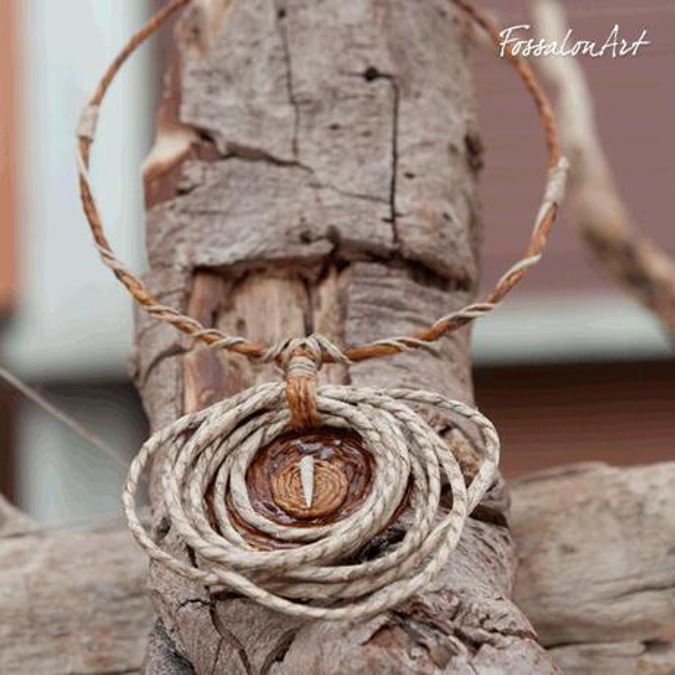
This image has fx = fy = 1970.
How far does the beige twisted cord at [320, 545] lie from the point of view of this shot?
48.2 cm
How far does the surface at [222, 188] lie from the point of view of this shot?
64.5 cm
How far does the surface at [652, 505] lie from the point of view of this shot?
65.0 cm
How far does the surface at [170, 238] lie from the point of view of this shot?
64.3 cm
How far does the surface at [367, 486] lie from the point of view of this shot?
50.5 cm
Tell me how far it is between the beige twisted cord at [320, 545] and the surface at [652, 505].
20.0 cm
